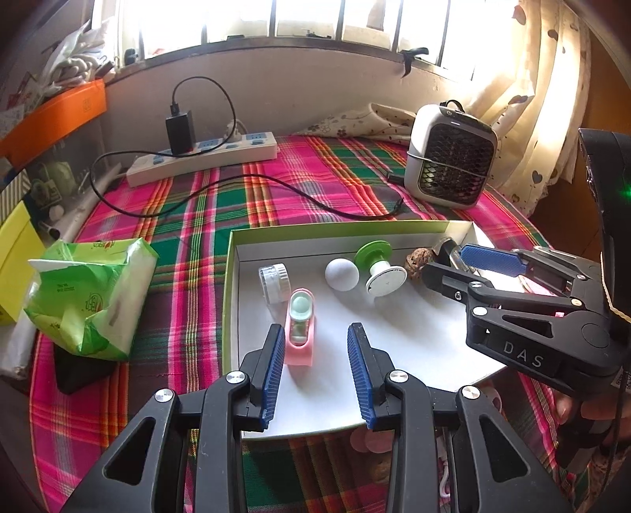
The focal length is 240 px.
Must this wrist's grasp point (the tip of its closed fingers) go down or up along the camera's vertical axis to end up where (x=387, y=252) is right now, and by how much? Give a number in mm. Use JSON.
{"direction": "up", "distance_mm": 48}

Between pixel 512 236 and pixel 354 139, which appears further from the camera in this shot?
pixel 354 139

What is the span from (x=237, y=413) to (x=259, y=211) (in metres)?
0.215

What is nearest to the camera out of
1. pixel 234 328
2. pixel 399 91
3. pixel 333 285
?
pixel 234 328

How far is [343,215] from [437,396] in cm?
21.3

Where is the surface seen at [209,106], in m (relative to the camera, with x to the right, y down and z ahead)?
(-0.215, -0.329, 0.379)

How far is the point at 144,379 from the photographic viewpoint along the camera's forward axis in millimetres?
128

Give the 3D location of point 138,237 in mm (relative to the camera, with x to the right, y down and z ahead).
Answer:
(-198, -34, 218)

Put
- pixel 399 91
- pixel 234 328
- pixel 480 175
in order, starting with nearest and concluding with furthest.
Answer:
1. pixel 234 328
2. pixel 480 175
3. pixel 399 91

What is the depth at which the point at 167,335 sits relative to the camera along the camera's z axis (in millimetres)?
153

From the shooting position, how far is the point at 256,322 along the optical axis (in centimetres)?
16.6

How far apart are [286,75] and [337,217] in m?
0.370

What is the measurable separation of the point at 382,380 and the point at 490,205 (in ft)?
1.348

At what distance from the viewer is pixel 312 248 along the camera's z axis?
0.671ft

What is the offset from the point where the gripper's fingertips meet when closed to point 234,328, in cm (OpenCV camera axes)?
(-5.2, 0.4, 1.7)

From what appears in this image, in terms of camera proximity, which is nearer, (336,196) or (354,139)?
(336,196)

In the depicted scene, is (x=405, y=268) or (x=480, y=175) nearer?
(x=405, y=268)

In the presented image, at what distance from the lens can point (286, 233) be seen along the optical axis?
7.45 inches

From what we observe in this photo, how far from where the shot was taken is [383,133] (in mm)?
444

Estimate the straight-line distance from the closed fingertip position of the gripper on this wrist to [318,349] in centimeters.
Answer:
3.3

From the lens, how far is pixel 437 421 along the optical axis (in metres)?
0.062

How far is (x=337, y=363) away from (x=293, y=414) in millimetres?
45

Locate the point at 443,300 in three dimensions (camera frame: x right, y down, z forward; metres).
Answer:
(0.112, 0.028, 0.191)

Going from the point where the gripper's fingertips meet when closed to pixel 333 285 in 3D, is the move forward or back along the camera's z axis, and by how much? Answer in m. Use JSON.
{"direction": "forward", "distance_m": 0.053}

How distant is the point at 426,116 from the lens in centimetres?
22.2

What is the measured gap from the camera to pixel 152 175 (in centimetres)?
29.8

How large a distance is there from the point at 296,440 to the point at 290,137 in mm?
478
